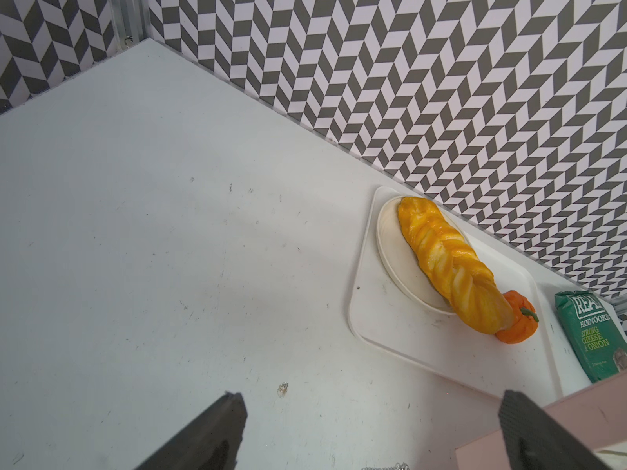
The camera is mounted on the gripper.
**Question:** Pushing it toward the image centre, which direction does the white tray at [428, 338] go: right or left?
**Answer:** left

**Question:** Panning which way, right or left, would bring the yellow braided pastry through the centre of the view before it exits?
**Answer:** right

